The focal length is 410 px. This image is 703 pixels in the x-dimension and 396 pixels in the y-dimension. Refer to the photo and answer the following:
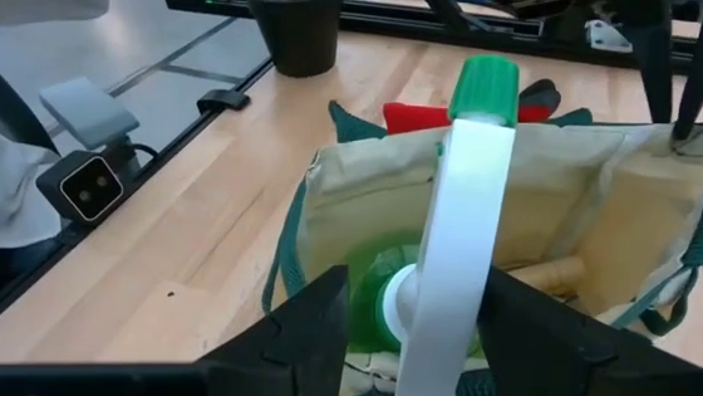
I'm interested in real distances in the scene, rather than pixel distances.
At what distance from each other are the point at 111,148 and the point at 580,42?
55.5 centimetres

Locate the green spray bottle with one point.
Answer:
[381,312]

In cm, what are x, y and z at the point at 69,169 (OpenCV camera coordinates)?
(-22.1, -2.3, 32.8)

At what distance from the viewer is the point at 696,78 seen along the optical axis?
0.588ft

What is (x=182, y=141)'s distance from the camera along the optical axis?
1.445 ft

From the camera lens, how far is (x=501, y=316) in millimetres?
85

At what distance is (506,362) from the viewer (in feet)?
0.27

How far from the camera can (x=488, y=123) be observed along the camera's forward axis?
8.6 cm

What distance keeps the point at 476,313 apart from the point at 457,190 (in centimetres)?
2.8

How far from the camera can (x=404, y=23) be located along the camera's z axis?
589mm

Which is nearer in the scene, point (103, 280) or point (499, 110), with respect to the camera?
point (499, 110)

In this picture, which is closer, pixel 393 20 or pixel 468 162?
pixel 468 162

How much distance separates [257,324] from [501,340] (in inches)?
2.01

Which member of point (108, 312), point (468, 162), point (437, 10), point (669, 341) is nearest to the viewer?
point (468, 162)

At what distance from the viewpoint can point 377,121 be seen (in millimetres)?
446

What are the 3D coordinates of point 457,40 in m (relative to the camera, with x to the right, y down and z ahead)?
(0.149, -0.219, 0.567)

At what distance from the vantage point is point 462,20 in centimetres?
55.6
